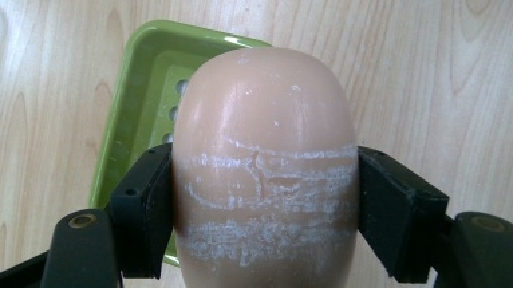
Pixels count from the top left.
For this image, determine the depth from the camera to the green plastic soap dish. 17.0 cm.
